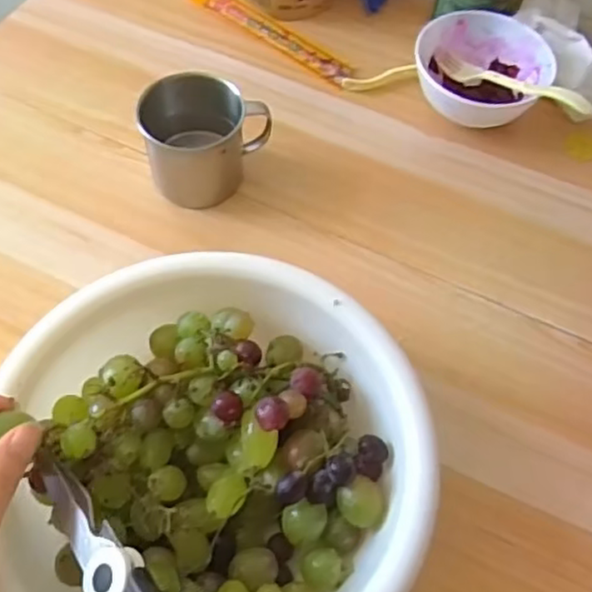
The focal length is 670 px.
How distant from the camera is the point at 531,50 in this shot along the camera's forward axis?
540 mm

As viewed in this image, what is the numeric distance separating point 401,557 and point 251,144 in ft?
1.026

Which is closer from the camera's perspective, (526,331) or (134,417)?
(134,417)

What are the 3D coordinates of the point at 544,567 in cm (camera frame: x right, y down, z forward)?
(14.3, 15.6, 38.4)

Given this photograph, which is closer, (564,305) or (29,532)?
(29,532)

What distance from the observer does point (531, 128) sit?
55.0cm

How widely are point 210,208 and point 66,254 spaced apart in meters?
0.109

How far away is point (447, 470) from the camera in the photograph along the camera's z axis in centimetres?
40.8

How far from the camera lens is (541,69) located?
20.88 inches

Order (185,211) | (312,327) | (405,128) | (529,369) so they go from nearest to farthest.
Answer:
(312,327) < (529,369) < (185,211) < (405,128)

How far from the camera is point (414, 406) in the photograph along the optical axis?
35.5 cm

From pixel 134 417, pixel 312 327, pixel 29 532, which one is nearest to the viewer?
pixel 29 532

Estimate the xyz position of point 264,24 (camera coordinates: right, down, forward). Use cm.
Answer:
(-2.9, -24.6, 60.2)

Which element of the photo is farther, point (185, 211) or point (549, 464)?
point (185, 211)

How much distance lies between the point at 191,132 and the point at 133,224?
79 millimetres

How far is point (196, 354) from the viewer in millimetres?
382

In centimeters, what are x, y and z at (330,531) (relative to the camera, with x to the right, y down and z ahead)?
(1.8, 12.7, 35.9)

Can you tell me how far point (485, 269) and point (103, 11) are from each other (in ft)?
1.350

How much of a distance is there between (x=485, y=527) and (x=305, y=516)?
117 millimetres

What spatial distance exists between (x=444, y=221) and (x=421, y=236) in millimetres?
20

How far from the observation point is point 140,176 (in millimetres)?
514

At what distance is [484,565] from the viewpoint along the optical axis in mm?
381

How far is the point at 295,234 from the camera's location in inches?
19.48
